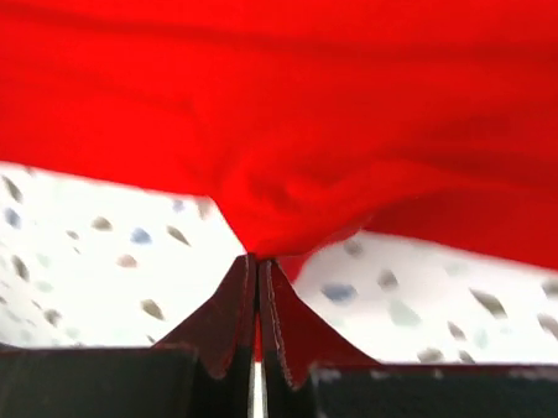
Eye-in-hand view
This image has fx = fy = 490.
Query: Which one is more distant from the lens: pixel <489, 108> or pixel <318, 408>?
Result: pixel <489, 108>
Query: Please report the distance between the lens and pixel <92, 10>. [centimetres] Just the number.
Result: 26.3
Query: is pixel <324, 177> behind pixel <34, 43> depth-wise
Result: no
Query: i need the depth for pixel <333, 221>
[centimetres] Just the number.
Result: 24.4
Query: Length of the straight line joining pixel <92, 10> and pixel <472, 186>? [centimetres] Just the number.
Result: 21.8
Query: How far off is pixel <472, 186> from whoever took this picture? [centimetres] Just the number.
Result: 22.0
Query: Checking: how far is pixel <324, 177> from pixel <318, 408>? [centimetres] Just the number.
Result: 21.7
